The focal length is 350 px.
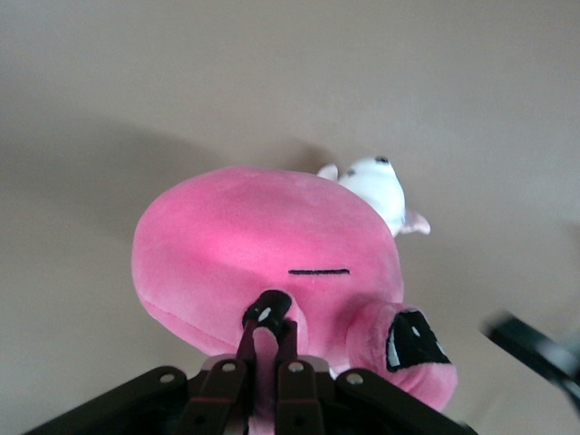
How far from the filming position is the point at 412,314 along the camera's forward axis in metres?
0.178

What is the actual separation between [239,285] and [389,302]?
8.1 cm

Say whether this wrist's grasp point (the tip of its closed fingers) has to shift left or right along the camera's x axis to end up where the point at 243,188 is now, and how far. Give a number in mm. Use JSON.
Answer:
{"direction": "left", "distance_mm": 19}

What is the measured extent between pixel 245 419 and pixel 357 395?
38 mm

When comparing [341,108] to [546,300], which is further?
[546,300]

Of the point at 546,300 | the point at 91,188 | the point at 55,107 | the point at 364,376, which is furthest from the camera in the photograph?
the point at 546,300

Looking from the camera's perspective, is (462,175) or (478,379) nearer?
(462,175)

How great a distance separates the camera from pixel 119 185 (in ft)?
1.586

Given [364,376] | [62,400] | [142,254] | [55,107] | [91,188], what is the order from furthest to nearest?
[62,400] → [91,188] → [55,107] → [142,254] → [364,376]

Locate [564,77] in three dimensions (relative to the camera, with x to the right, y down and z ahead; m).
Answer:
(0.435, -0.231, 0.559)

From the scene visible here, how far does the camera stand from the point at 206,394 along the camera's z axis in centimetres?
10.2

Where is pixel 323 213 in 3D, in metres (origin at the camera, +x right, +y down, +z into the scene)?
(0.018, -0.004, 0.198)

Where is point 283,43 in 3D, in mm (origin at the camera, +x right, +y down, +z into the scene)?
(-13, -237, 464)

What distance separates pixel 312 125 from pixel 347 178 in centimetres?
12.1

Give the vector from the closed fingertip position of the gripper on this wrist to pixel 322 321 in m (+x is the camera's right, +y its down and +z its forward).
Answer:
(0.025, -0.011, 0.016)

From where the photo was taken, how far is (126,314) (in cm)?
54.8

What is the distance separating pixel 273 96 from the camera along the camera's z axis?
0.484 metres

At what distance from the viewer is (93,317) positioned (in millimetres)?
540

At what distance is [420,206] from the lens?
1.922 feet

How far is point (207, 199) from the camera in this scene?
0.206m

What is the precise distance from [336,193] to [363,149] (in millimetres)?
340

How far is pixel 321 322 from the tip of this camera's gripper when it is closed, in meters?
0.031

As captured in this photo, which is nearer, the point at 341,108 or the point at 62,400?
the point at 341,108

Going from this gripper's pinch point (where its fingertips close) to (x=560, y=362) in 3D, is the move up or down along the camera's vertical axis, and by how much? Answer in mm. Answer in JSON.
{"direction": "down", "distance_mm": 48}

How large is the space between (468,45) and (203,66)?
0.384 m

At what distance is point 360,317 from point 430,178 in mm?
448

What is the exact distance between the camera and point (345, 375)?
112mm
